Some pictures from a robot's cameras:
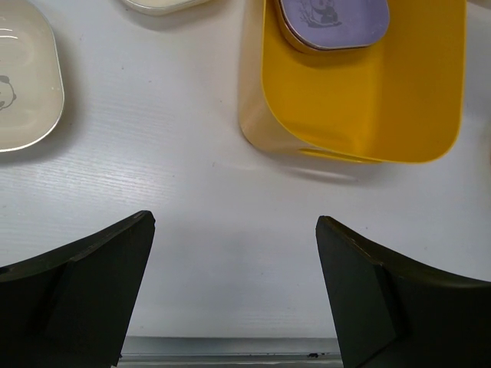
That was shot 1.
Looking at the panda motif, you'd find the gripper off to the right in this shot.
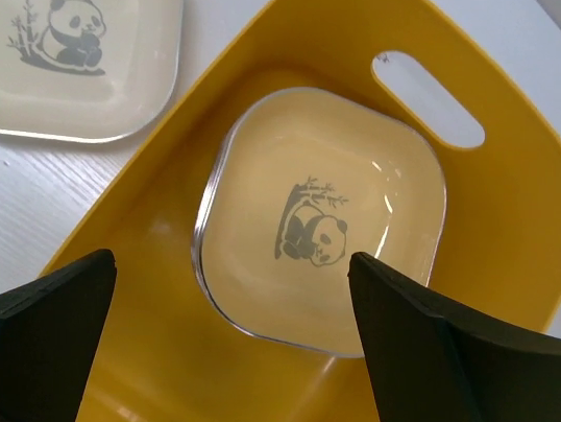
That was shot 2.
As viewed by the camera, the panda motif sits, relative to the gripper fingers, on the left.
